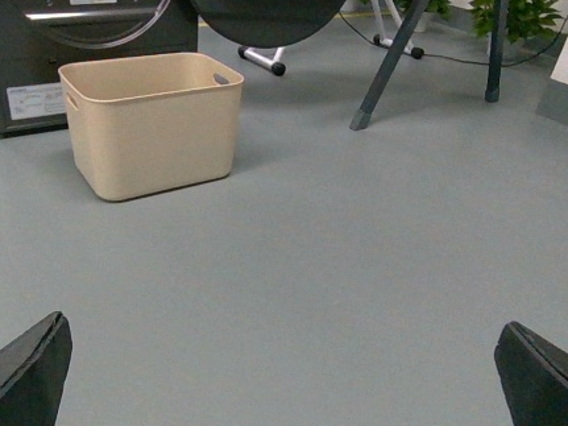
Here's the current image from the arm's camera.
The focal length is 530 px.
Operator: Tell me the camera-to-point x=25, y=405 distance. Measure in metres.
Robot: 0.078
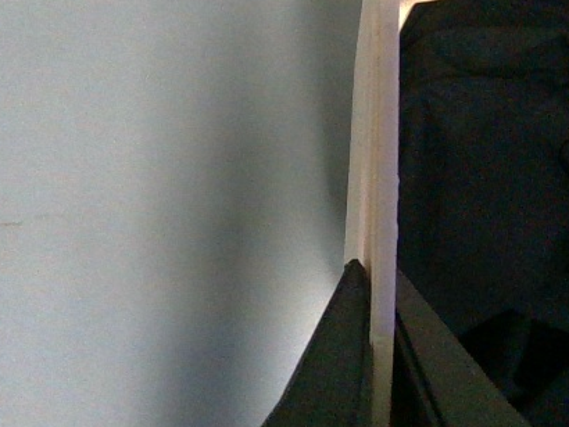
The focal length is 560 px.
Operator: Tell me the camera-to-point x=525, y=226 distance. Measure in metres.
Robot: 0.271
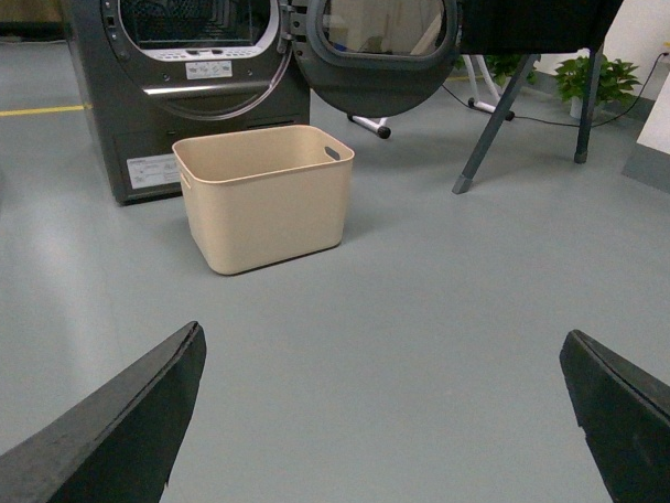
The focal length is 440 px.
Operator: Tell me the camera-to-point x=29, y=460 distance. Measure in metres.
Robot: 0.060
